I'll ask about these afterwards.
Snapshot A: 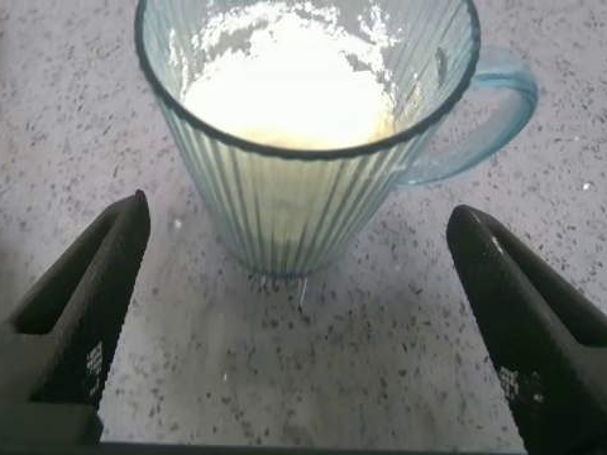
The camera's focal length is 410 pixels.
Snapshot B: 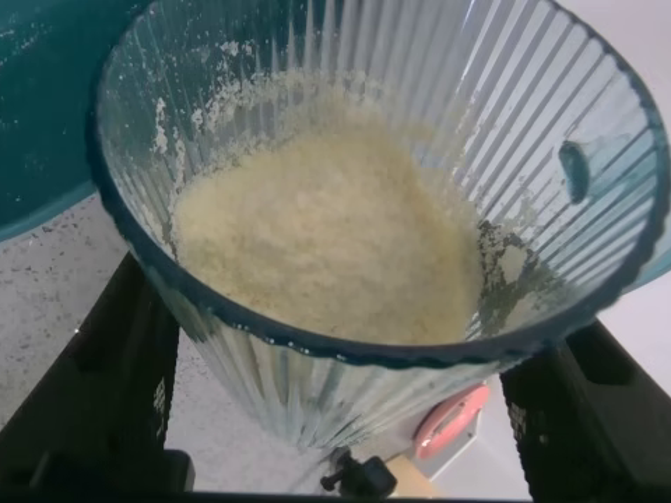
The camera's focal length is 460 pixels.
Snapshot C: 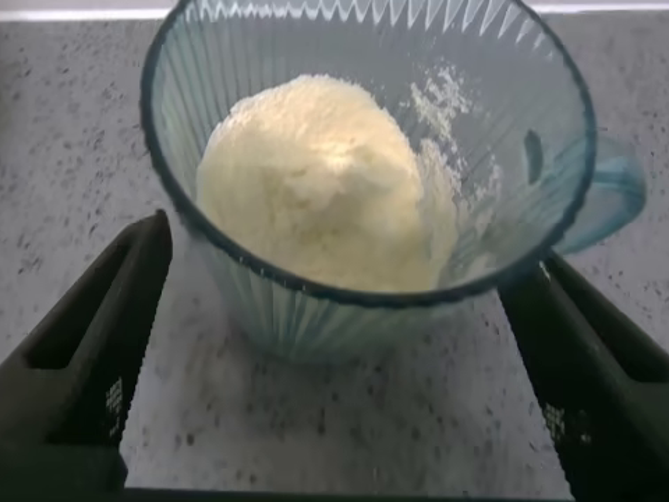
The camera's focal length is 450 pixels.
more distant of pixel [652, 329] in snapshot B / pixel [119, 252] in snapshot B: Pixel [652, 329] in snapshot B.
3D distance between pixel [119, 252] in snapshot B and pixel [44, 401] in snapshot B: 196 mm.
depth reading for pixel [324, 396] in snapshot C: 164 mm.
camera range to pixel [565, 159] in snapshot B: 102 mm.
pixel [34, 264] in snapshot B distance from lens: 217 mm.
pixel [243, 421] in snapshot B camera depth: 441 mm.
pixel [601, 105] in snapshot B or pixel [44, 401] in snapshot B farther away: Pixel [601, 105] in snapshot B.
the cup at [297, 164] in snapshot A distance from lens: 85 mm.
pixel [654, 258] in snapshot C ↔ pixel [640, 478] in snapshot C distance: 166 mm.
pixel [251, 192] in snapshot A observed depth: 101 mm.
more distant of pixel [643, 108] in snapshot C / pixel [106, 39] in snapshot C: Pixel [643, 108] in snapshot C.
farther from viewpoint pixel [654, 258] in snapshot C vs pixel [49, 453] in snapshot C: Pixel [654, 258] in snapshot C.
